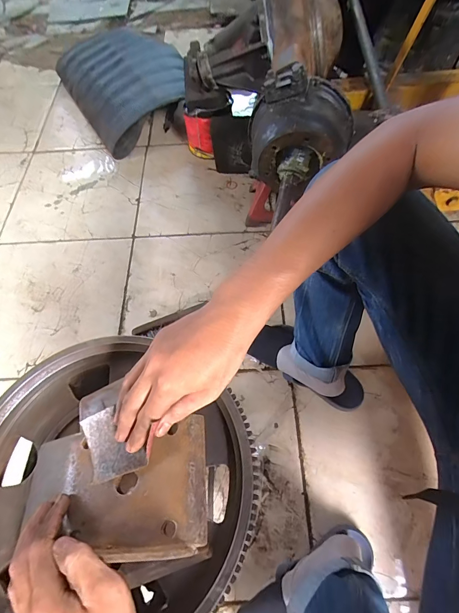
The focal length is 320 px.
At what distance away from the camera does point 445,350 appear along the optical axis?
39.1 centimetres

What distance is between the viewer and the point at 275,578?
1.733 feet

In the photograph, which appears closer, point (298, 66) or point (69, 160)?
point (298, 66)

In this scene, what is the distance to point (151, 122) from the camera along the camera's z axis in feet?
3.638

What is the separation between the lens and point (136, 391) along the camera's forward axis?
27.4cm

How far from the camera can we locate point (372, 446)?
653mm

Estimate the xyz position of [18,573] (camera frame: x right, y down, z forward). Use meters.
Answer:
(-0.160, 0.203, 0.241)

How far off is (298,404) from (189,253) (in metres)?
0.492

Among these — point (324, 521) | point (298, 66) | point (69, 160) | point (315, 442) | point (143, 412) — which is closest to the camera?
point (143, 412)

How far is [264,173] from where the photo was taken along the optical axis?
24.11 inches

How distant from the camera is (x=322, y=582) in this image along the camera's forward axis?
1.401ft

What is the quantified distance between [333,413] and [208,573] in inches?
17.60

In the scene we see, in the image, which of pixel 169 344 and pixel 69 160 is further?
pixel 69 160

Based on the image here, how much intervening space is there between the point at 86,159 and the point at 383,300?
107.1cm

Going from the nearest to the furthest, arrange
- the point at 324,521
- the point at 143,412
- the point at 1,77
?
1. the point at 143,412
2. the point at 324,521
3. the point at 1,77

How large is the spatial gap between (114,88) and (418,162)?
1.072m

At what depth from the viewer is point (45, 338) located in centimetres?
77.7

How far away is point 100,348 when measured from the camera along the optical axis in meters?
0.399

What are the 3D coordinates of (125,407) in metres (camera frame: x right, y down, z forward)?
(-0.092, 0.090, 0.282)

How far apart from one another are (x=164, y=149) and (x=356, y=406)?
0.961 meters

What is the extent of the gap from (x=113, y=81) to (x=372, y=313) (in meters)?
1.096

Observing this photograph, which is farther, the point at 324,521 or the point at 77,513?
the point at 324,521

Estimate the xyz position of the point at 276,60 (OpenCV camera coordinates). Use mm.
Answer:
(104, -549, 709)
